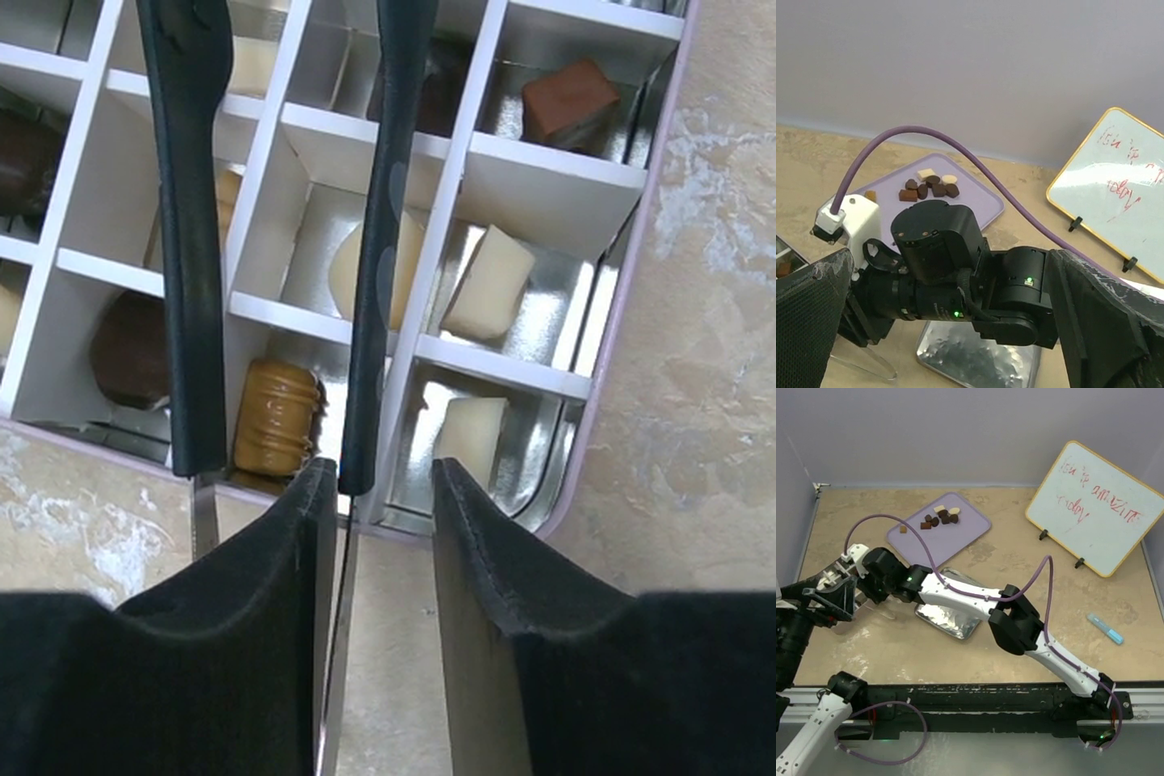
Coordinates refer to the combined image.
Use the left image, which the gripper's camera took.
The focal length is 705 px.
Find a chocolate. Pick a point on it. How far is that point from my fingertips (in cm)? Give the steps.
Where the fingertips would meet: at (384, 472), depth ≈ 15.0 cm
Chocolate: at (279, 417), depth ≈ 19.1 cm
Forward = object depth − fingertip depth = 19.1 − 15.0 = 4.1 cm
Right of the fingertips ≈ -2.9 cm
Down from the fingertips ≈ -1.0 cm
Distance = √(forward² + right² + down²) = √(4.1² + (-2.9)² + (-1.0)²) = 5.1 cm
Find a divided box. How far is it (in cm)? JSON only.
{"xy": [566, 182], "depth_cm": 16.4}
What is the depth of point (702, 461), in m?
0.204
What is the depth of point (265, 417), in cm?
19.1
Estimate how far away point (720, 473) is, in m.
0.203
